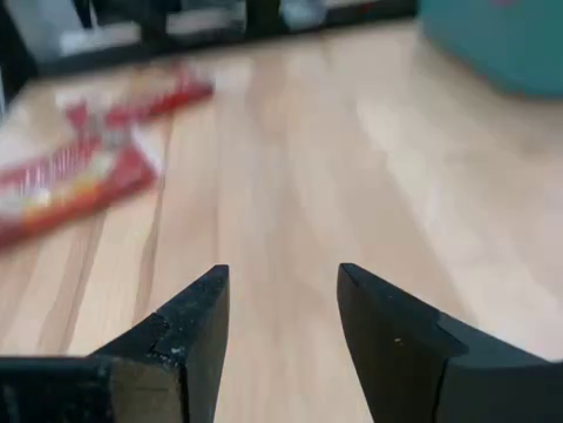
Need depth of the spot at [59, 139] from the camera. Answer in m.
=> 0.400 m, roughly.
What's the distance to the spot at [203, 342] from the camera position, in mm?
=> Approximately 69 mm.
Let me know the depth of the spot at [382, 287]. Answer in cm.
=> It's 9.0 cm away.
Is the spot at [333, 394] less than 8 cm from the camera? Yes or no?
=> no
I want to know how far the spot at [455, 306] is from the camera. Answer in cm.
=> Around 22.2 cm.
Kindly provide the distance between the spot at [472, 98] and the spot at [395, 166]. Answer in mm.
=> Straight line: 131 mm.
